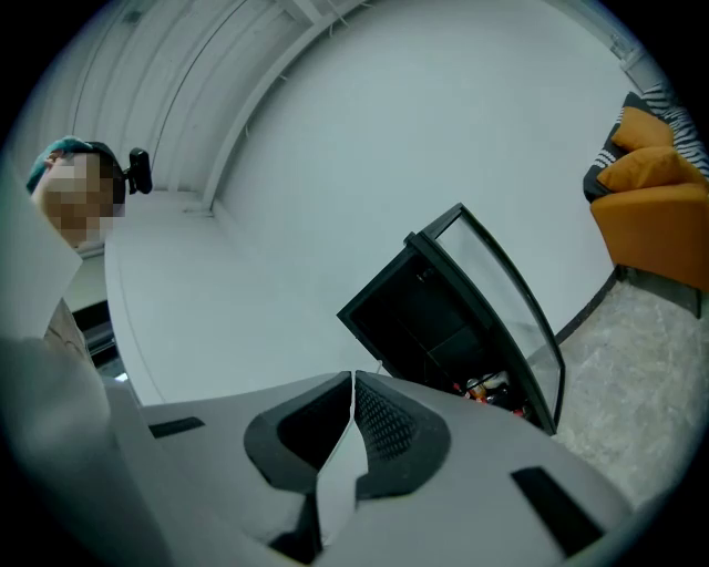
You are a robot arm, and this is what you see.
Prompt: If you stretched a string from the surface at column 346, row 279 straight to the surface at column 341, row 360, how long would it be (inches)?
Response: Somewhere around 22.9 in.

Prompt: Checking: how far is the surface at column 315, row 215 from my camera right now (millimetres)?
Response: Somewhere near 974 mm.

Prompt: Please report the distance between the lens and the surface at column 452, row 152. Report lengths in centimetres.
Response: It's roughly 63.3 cm from the lens.

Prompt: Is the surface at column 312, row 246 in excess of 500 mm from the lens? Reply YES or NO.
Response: YES.

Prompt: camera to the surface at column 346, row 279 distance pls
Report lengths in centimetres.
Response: 98.3 cm from the camera.

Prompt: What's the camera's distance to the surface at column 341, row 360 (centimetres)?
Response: Around 111.7 cm.

